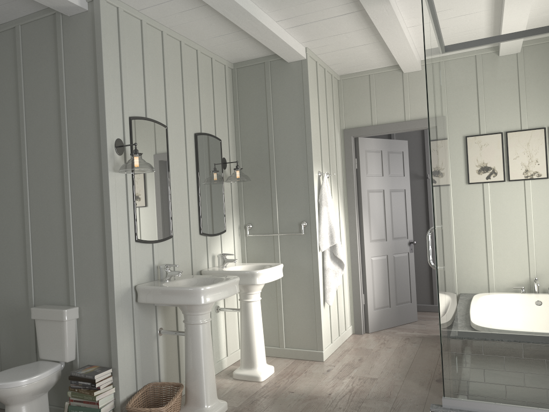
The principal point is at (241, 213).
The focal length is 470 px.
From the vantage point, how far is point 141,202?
127 inches

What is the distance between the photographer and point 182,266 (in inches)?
144

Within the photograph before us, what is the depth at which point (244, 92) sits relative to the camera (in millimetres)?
4504

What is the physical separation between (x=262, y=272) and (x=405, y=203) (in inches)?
101

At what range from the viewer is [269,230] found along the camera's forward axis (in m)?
4.41

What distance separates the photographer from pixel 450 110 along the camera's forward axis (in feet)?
6.54

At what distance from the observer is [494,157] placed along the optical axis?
6.31 feet

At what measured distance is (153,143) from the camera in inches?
133

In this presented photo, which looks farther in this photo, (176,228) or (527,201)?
(176,228)

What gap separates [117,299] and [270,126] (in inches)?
86.7

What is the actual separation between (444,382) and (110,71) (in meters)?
2.57

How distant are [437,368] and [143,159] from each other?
2.85m

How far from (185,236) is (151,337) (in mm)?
818

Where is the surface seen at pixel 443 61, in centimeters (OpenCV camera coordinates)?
(86, -64, 200)

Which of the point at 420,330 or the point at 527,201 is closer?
the point at 527,201

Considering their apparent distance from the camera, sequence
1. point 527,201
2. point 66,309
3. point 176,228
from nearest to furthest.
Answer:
point 527,201, point 66,309, point 176,228

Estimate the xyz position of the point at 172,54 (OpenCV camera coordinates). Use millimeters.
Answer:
(-529, -1228, 3674)

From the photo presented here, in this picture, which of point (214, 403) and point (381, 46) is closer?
point (214, 403)

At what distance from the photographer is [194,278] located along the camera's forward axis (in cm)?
343

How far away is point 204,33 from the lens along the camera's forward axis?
376 centimetres

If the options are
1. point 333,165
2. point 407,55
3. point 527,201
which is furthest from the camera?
point 333,165

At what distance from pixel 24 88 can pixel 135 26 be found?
890 mm

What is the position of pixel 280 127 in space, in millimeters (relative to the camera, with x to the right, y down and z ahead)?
(361, -787, 4340)
